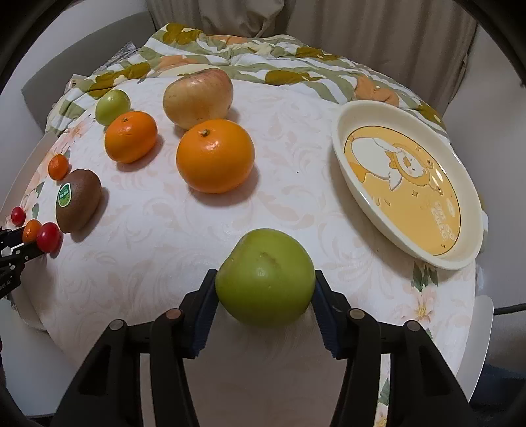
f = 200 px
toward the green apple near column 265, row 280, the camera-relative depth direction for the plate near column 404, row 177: closer
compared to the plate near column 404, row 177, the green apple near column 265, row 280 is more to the left in this shot.
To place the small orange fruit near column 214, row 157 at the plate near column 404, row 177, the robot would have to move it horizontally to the right in the image.
